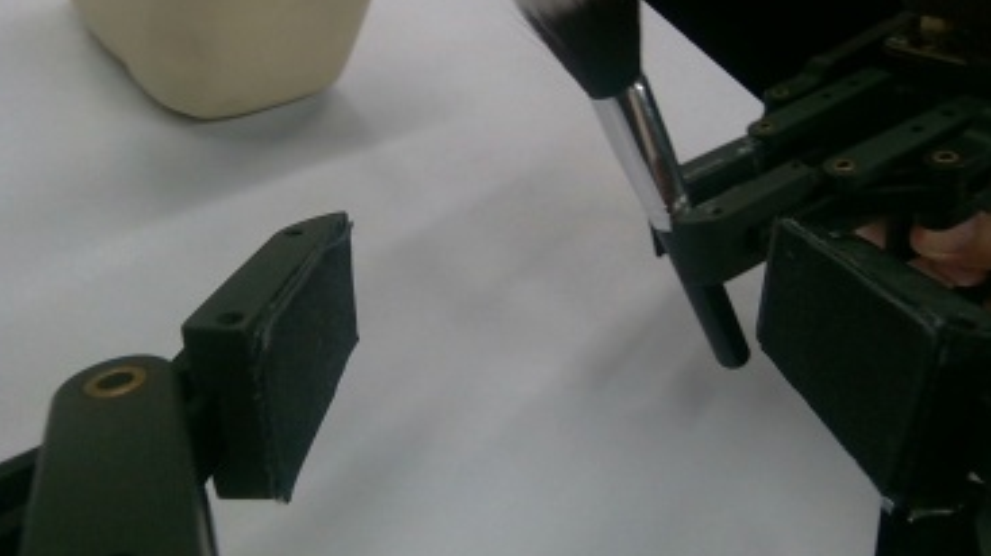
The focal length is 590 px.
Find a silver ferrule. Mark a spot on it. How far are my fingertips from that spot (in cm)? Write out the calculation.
Where the fingertips would meet: pixel (551, 256), depth ~ 11.2 cm
Silver ferrule: pixel (633, 125), depth ~ 14.4 cm
Forward = object depth - fingertip depth = 14.4 - 11.2 = 3.2 cm
Right of the fingertips ~ 2.3 cm
Down from the fingertips ~ -3.2 cm
Straight-line distance = sqrt(forward**2 + right**2 + down**2) = sqrt(3.2**2 + 2.3**2 + (-3.2)**2) = 5.1 cm
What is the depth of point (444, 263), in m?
0.226
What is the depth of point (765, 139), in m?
0.189
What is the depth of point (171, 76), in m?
0.190
